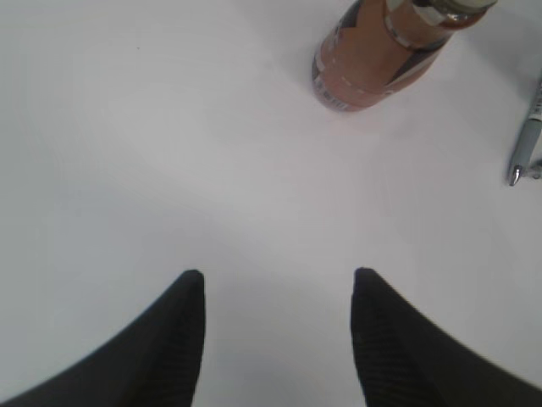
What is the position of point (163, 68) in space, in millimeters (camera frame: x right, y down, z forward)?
(-72, -82, 282)

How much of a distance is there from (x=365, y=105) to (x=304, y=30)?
0.240 feet

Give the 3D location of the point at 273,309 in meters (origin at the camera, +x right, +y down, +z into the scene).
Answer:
(0.002, 0.084, 0.292)

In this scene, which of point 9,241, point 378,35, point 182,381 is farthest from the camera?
point 9,241

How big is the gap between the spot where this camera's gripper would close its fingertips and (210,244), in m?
0.170

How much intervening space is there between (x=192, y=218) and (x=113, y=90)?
0.325 feet

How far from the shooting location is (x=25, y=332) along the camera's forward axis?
263mm

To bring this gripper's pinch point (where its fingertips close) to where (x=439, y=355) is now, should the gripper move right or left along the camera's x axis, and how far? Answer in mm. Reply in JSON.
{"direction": "right", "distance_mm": 28}

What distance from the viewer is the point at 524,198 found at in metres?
0.332

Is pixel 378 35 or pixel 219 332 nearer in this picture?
pixel 378 35

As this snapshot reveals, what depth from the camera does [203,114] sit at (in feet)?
0.939

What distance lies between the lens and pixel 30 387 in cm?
26.1

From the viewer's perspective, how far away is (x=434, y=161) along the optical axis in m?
0.318

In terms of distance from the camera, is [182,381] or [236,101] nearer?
[182,381]

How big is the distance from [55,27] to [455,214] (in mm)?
309

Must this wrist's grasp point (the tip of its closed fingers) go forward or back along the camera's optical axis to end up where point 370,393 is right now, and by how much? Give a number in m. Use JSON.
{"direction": "back", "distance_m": 0.018}

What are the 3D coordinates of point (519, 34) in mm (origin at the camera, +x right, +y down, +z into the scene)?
(196, -123, 332)

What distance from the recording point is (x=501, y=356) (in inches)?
12.79

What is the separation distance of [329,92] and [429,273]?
15.5cm

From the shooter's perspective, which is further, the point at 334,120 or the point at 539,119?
the point at 539,119

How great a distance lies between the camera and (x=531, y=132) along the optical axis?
330 mm

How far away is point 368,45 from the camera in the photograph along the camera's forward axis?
0.215 m

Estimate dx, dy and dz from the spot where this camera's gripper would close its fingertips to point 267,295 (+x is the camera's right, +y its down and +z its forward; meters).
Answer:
(-0.005, 0.042, 0.171)

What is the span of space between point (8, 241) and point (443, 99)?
31.7 cm

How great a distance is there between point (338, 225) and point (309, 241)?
0.024 metres

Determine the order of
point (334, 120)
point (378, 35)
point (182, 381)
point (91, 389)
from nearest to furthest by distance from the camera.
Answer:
point (91, 389) → point (182, 381) → point (378, 35) → point (334, 120)

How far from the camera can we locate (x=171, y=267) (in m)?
0.280
